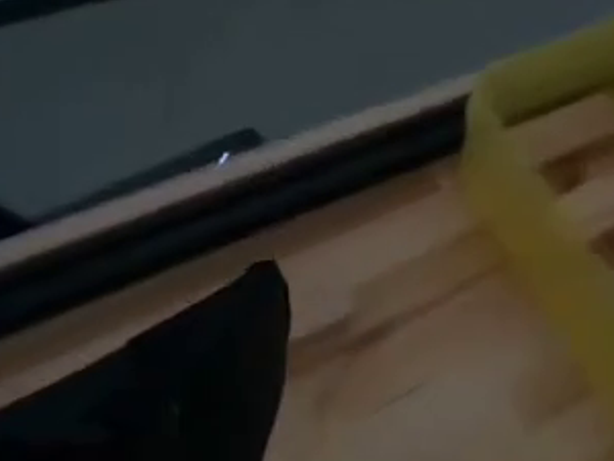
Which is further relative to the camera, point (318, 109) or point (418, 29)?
point (418, 29)

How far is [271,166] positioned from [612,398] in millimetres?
182

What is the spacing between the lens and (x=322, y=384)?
27.9 cm

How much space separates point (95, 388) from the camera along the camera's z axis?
7.0cm

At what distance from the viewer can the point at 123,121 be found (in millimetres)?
1358

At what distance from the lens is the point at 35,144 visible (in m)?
1.33

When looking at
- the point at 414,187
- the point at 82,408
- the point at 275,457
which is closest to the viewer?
the point at 82,408

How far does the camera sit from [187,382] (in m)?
0.07

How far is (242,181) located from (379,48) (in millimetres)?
1246

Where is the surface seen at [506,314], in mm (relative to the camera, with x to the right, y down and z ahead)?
(91, 39, 295)

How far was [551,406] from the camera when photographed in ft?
0.91

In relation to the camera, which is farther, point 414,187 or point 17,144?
point 17,144

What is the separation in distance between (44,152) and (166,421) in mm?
1347

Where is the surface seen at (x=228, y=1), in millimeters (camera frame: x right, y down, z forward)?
(-174, -518, 1516)

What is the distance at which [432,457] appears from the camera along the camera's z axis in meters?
0.27

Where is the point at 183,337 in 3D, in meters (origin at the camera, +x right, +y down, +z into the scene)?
(-0.014, 0.012, 0.081)

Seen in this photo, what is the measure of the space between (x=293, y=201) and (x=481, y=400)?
119 mm

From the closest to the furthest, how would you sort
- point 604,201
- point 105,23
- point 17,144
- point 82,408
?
1. point 82,408
2. point 604,201
3. point 17,144
4. point 105,23

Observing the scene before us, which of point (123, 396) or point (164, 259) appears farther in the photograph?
point (164, 259)

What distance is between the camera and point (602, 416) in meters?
0.28

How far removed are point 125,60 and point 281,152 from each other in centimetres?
121.2

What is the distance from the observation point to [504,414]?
275mm

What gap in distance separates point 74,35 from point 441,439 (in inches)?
54.53
